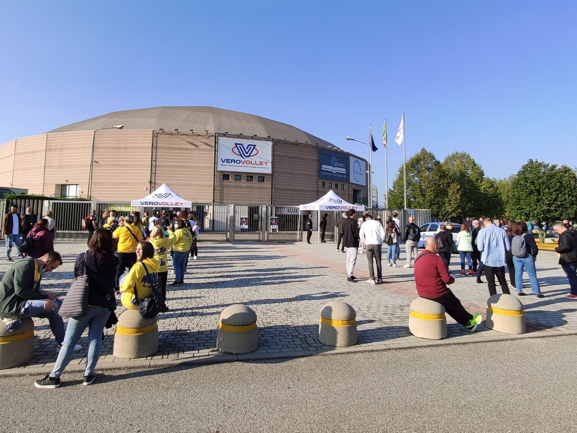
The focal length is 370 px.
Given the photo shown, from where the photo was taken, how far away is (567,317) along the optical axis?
272 inches

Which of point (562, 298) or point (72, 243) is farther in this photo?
point (72, 243)

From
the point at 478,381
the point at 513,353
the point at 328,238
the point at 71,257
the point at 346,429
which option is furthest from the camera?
the point at 328,238

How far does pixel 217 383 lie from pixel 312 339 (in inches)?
72.7

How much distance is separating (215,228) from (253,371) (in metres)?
20.8

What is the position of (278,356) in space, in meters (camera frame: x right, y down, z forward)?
(-0.13, 1.75, 4.66)

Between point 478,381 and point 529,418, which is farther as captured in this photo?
point 478,381

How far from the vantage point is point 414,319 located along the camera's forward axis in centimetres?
556

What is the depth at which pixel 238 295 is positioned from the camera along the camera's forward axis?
817 cm

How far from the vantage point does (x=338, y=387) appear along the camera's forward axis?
3.81 metres

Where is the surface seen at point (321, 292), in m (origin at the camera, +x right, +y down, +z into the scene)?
(0.75, 1.77, 8.70)

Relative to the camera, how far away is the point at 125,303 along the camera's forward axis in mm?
4397

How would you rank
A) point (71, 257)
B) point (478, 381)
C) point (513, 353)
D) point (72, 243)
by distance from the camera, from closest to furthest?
1. point (478, 381)
2. point (513, 353)
3. point (71, 257)
4. point (72, 243)

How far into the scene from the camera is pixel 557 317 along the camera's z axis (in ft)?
22.6

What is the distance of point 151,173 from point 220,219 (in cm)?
1835

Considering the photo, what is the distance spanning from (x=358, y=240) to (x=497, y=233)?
10.7ft

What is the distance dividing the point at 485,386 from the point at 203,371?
3003 millimetres

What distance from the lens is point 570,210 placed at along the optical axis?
107 ft

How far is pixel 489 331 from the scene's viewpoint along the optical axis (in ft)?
19.4

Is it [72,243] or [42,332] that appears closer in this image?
[42,332]

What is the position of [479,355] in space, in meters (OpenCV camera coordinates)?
(2.46, 1.80, 4.89)

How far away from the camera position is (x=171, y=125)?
43185 millimetres

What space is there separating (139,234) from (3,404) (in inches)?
189
